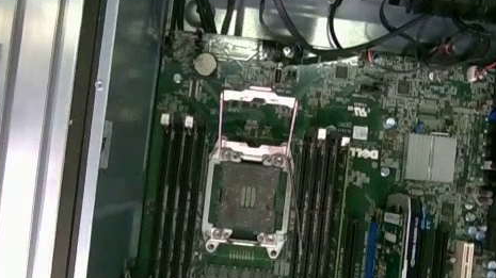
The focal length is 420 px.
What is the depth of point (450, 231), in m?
0.384
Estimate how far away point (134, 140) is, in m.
0.330
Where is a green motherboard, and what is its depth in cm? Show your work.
Position in the image: (338, 170)
Opposite edges: (145, 197), (486, 214)
Size in the image = √((486 - 145)² + (214 - 197)²) = 341 px
Physical size ≈ 30.9 cm
Distance from the camera = focal length · physical size / size in the image = 420 · 30.9 / 341 = 38.1 cm
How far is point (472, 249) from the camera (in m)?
0.368
